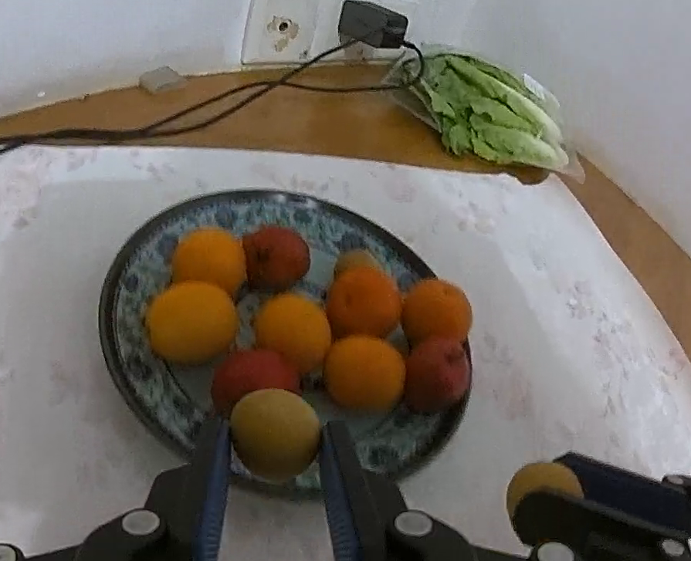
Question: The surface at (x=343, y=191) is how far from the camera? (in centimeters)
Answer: It's about 32.9cm away.

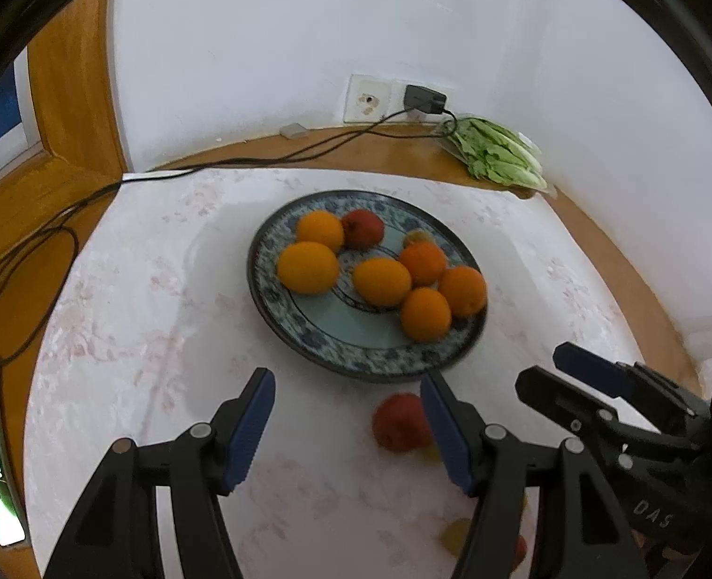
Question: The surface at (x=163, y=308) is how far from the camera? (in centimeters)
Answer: It's about 16.2cm away.

